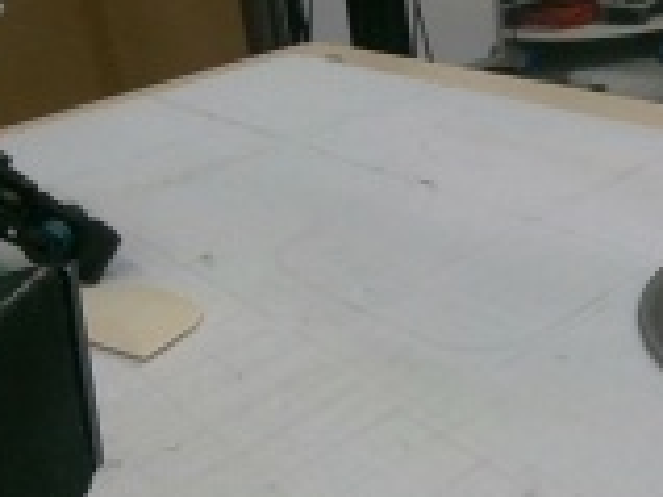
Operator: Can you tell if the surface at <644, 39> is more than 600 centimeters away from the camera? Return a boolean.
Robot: false
